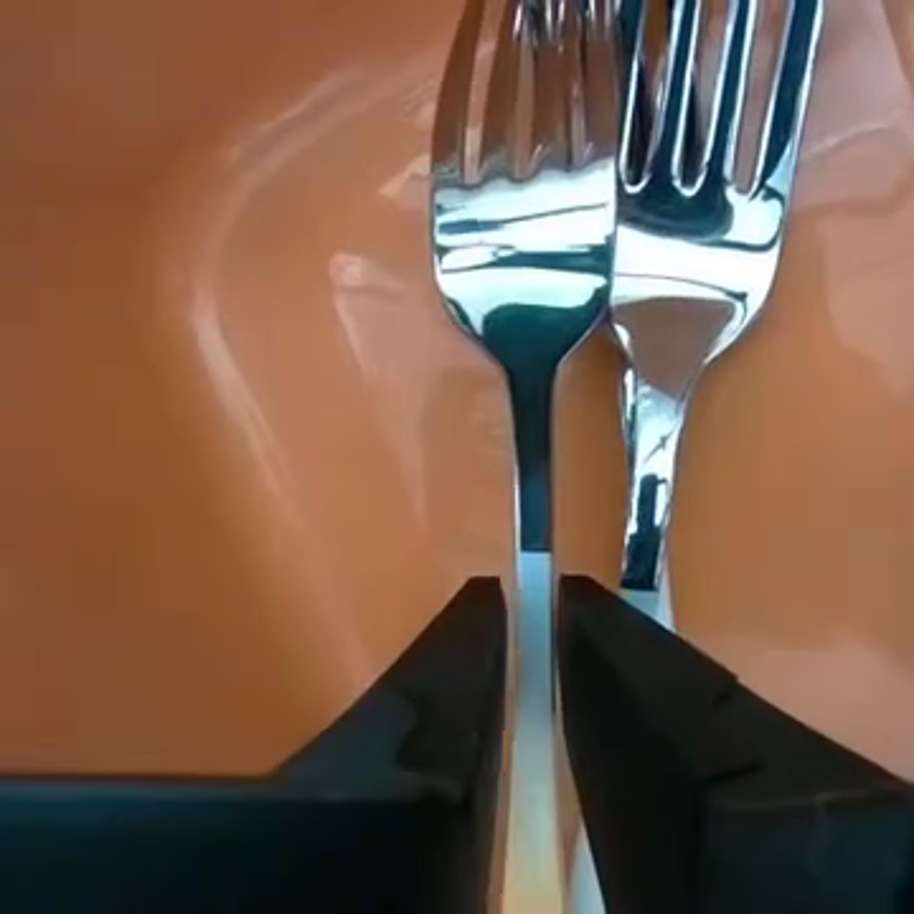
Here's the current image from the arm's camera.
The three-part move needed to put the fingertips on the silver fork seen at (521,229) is 0.0 cm to the left, 4.7 cm up and 1.9 cm forward.
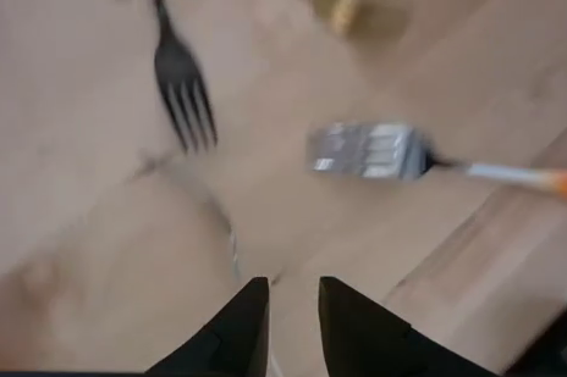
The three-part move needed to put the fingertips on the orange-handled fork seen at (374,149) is 5.2 cm to the right, 2.2 cm up and 11.0 cm forward.
